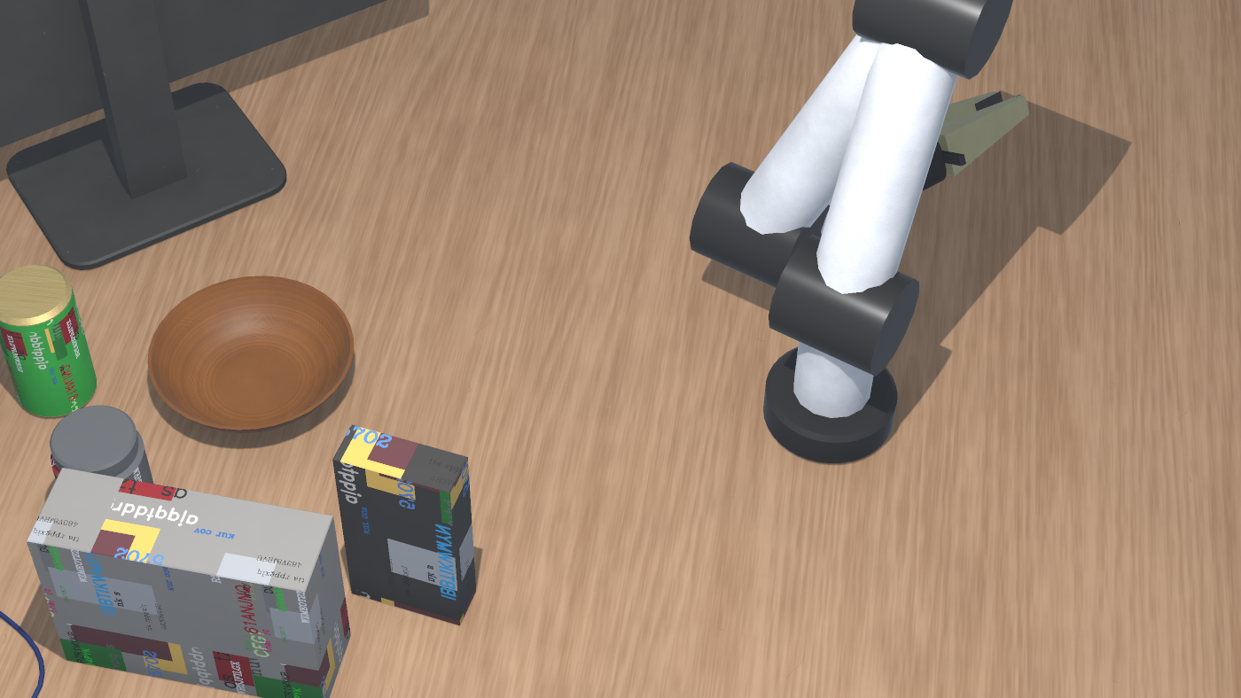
<question>Which one is closer to the lens, the box at pixel (192, 585) or the bowl at pixel (251, 353), in this image?</question>
<answer>The box.</answer>
<question>Depth to the can at pixel (44, 341), please.</question>
<answer>~1.64 m.</answer>
<question>What distance separates the monitor at pixel (145, 150) from the camera?</question>
<answer>~1.84 m.</answer>
<question>Need the closer of the spot at pixel (847, 120) and the spot at pixel (602, 16) to the camera.</question>
<answer>The spot at pixel (847, 120).</answer>
<question>Compute the norm of the vector from the monitor at pixel (145, 150) to the bowl at pixel (251, 353).</question>
<answer>~0.23 m.</answer>
<question>How far off is the spot at pixel (792, 407) from whoever took this picture?</question>
<answer>~1.69 m.</answer>
<question>what depth is the spot at pixel (1207, 493) at</question>
<answer>~1.68 m.</answer>
